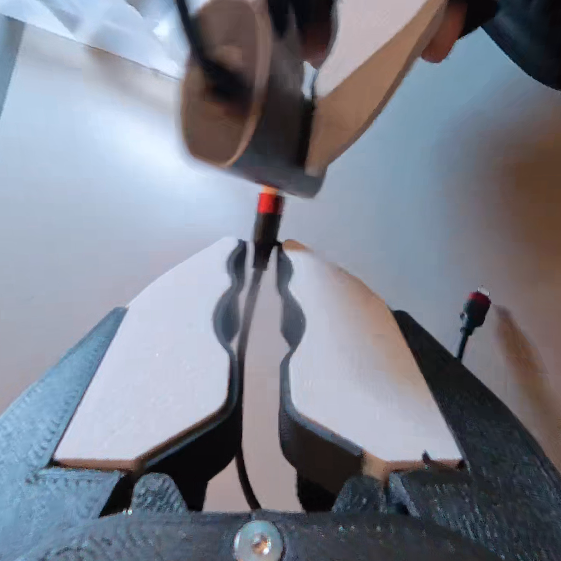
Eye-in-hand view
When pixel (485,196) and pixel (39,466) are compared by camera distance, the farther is pixel (485,196).
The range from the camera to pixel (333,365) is 81 mm.
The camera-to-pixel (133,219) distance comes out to 295 mm.
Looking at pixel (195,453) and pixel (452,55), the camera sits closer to pixel (195,453).
